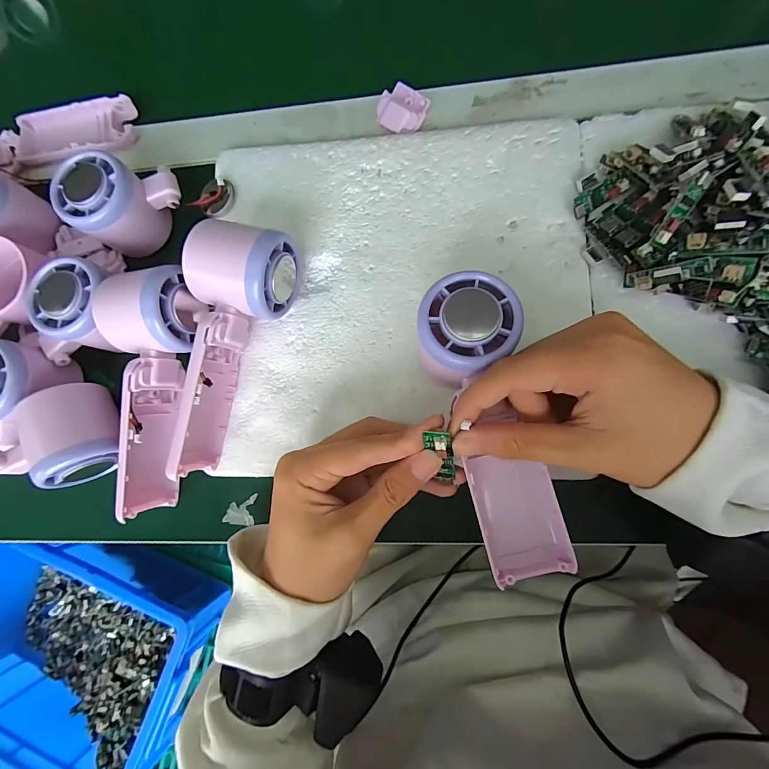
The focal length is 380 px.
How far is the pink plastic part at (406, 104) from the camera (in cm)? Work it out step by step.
Edge pixels: (380, 96), (422, 122)
Real size: about 3.8 cm
Size in pixels = sqrt((422 - 380)^2 + (122 - 96)^2) = 49 px
Depth = focal length * real size / size in pixels = 380 * 3.8 / 49 = 29.5 cm
